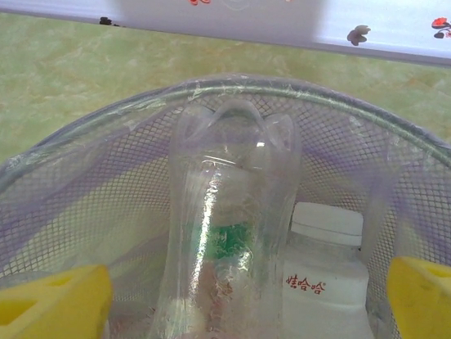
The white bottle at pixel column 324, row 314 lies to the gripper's right.
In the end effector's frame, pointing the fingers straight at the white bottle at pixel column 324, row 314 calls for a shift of 4.1 cm right and 7.3 cm down.
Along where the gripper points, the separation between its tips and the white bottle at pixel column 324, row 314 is 4.4 cm.
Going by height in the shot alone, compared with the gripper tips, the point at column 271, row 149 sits higher.
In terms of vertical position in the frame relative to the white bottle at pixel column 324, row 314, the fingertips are further up.
